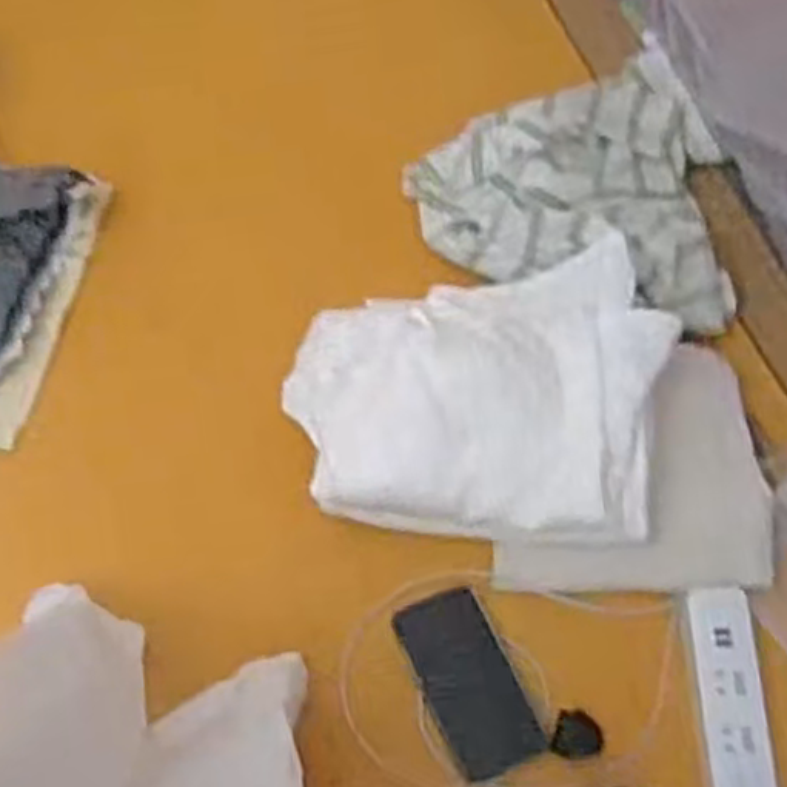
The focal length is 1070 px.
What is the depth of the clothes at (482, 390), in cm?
87.1
